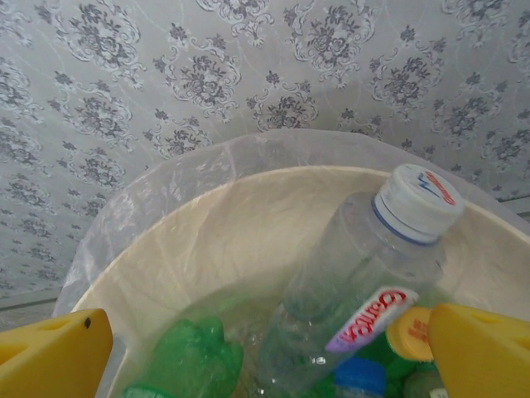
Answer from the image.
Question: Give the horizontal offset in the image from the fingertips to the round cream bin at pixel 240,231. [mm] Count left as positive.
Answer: 18

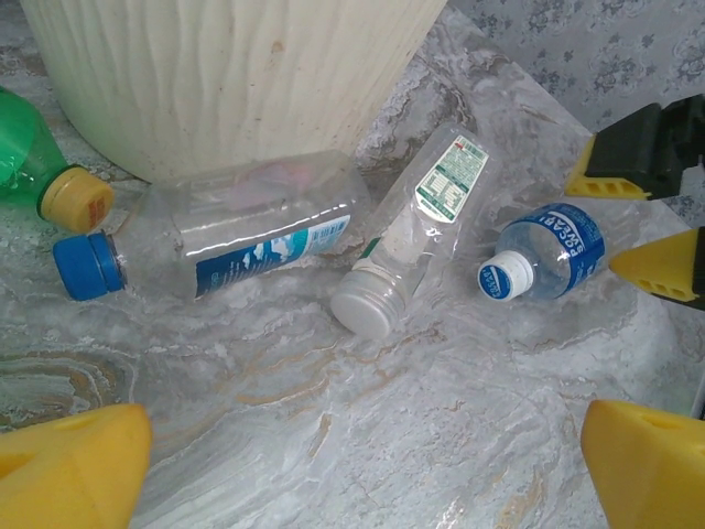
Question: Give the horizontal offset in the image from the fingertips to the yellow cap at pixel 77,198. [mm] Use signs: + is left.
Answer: 137

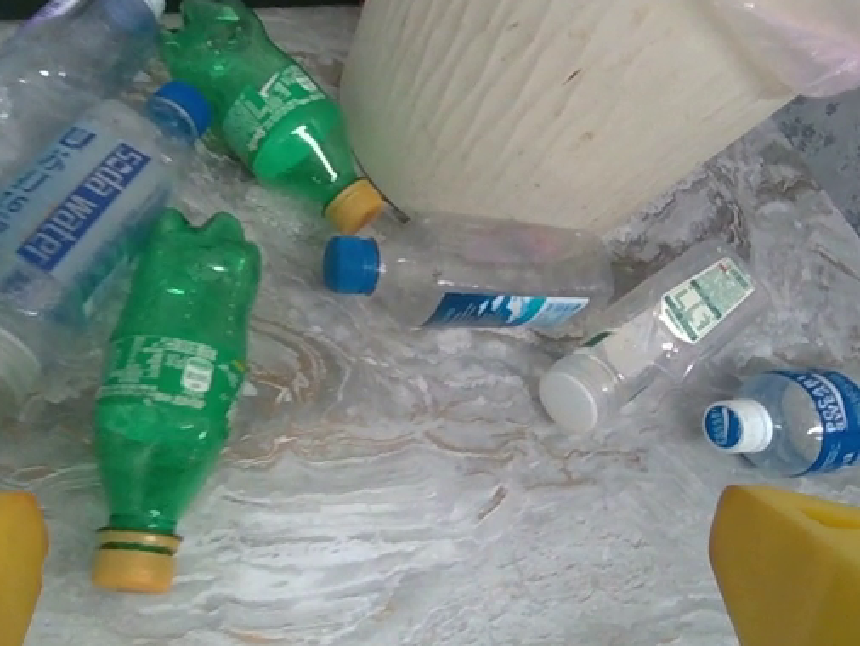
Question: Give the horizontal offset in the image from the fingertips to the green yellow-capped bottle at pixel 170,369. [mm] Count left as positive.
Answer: 79

